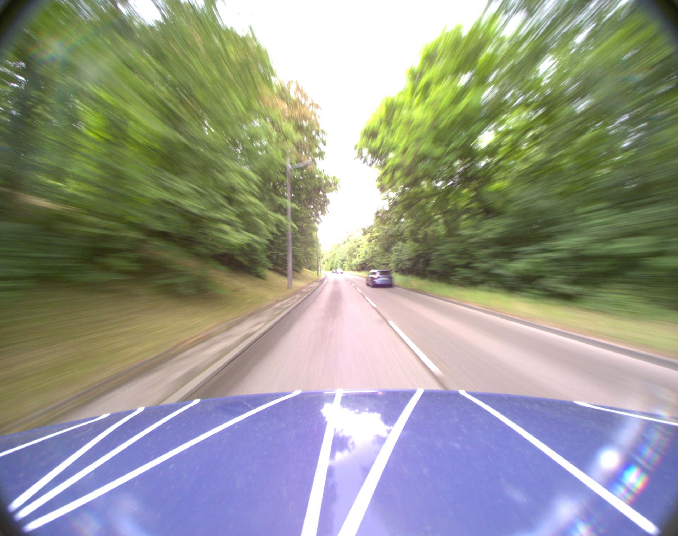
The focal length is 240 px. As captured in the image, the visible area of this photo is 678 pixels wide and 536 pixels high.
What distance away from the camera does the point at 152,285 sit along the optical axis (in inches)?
289

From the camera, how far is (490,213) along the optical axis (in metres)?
12.6

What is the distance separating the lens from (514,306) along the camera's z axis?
825 centimetres

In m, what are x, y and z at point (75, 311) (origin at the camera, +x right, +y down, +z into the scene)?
(-5.20, 0.80, 4.67)

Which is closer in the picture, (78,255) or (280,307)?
(78,255)

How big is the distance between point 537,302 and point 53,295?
41.2 ft

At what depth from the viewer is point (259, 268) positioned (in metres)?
16.1

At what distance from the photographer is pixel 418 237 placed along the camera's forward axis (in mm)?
19831

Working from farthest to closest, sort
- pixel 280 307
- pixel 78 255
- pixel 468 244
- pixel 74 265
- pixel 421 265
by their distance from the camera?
1. pixel 421 265
2. pixel 468 244
3. pixel 280 307
4. pixel 74 265
5. pixel 78 255

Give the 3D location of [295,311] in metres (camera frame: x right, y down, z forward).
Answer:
(-1.81, 1.66, 9.64)

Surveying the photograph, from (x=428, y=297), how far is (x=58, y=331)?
1269 cm

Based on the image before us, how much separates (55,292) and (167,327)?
2.09 meters

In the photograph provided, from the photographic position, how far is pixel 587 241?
252 inches

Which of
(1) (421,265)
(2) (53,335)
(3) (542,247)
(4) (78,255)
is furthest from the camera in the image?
(1) (421,265)

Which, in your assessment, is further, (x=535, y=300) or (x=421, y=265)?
(x=421, y=265)

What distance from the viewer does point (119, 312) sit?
533 centimetres

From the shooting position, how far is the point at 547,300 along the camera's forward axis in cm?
785

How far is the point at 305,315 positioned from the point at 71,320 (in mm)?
5766

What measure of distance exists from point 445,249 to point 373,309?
5456mm

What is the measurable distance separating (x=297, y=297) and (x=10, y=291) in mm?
10123

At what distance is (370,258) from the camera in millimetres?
41367

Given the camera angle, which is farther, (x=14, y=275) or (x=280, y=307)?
(x=280, y=307)

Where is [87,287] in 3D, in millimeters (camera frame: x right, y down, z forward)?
(-5116, 336, 4819)
